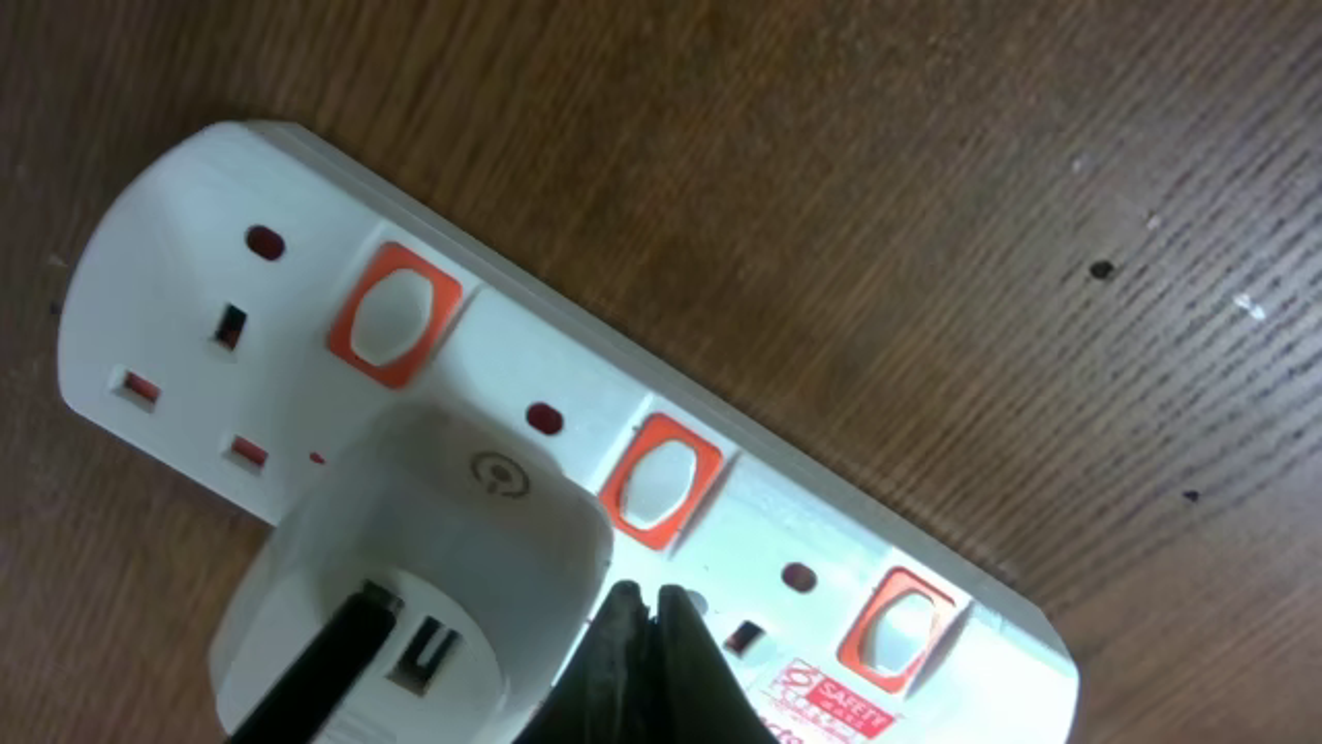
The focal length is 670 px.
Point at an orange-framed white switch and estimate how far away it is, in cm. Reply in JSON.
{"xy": [405, 296], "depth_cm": 12.0}
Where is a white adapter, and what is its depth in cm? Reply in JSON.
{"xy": [488, 550], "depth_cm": 9.9}
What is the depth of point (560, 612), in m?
0.103
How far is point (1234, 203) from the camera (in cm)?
12.8
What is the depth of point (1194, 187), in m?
0.128
